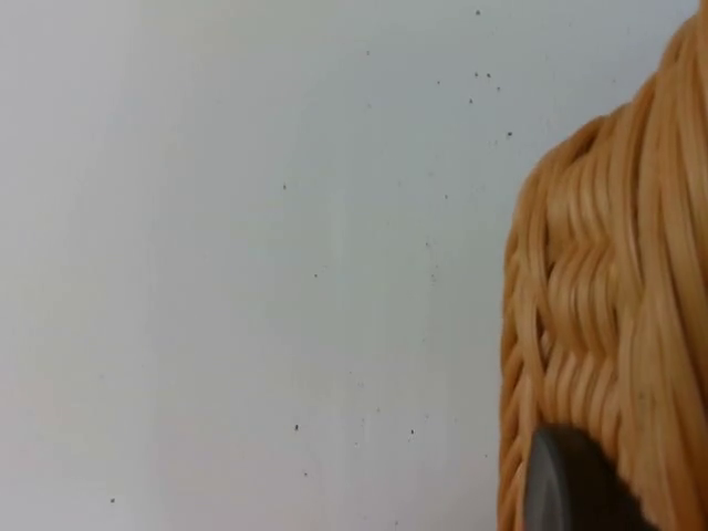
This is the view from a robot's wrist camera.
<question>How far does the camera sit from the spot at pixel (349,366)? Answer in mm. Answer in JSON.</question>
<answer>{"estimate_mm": 205}</answer>
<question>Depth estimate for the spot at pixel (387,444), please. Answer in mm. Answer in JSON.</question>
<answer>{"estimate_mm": 210}</answer>
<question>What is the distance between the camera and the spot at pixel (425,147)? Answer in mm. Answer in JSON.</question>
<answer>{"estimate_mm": 210}</answer>
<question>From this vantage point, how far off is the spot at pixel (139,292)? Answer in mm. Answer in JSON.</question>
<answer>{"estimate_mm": 185}</answer>
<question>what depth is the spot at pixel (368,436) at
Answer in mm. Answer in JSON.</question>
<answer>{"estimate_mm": 208}</answer>
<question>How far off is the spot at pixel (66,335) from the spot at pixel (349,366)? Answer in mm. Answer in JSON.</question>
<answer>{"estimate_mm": 79}</answer>
